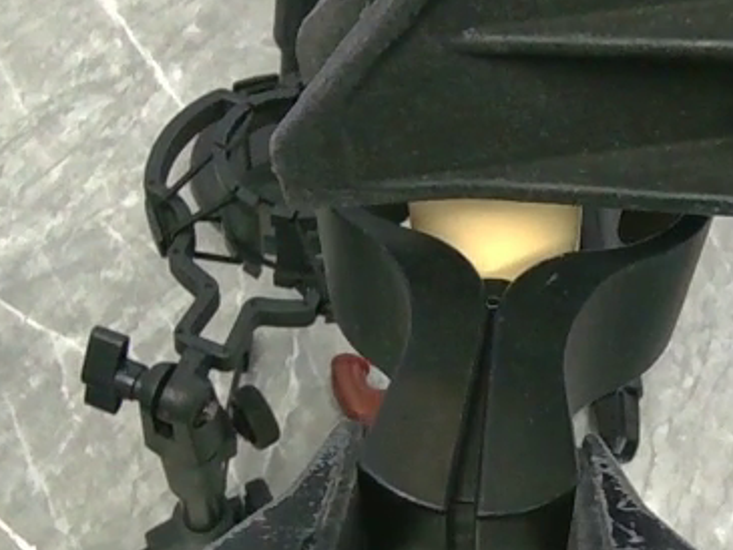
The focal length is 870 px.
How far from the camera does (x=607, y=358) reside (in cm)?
14.1

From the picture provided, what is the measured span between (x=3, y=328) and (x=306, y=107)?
0.381 meters

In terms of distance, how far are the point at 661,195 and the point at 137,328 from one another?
38.8cm

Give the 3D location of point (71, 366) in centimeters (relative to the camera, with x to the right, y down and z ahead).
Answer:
(-14.2, 4.6, 45.6)

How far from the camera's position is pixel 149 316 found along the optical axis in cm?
47.5

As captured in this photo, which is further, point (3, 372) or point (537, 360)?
point (3, 372)

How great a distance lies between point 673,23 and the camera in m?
0.110

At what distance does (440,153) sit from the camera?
128mm

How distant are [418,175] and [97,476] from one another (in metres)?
0.344

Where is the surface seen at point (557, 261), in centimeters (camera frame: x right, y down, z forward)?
(3.1, -0.2, 13.6)

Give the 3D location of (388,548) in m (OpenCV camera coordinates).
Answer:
(0.003, 0.034, 0.107)

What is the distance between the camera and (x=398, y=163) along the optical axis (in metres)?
0.130

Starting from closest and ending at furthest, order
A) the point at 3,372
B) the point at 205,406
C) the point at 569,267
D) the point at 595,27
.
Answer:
the point at 595,27 < the point at 569,267 < the point at 205,406 < the point at 3,372

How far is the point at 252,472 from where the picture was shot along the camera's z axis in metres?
0.435

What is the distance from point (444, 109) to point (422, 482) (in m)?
0.052

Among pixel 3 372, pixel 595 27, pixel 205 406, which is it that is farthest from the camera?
pixel 3 372

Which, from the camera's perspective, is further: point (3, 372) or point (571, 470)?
point (3, 372)

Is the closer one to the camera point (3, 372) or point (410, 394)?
point (410, 394)

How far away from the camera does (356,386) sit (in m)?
0.444

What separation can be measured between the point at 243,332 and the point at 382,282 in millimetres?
125

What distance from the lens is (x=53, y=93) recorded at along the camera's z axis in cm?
54.4

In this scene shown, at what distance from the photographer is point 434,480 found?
11.5 cm
